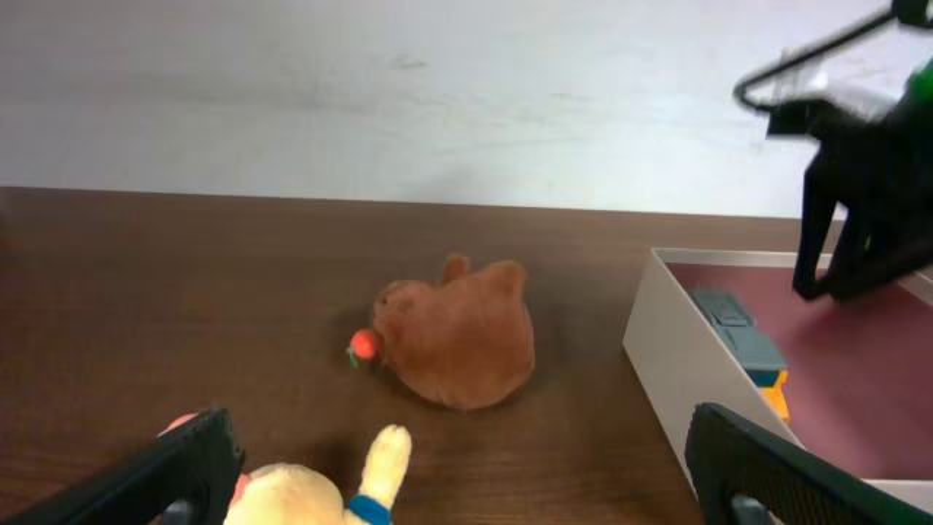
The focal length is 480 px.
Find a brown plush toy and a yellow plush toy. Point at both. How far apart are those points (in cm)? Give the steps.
Brown plush toy: at (452, 340), depth ~ 29.7 cm
Yellow plush toy: at (289, 496), depth ~ 19.8 cm
Offset across the image ~ 8.2 cm
Depth offset = 29.7 - 19.8 = 9.9 cm
Total distance = sqrt(offset across the image**2 + depth offset**2) = sqrt(8.2**2 + 9.9**2) = 12.9 cm
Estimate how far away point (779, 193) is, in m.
0.642
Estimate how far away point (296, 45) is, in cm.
52.6
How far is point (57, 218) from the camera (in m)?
0.525
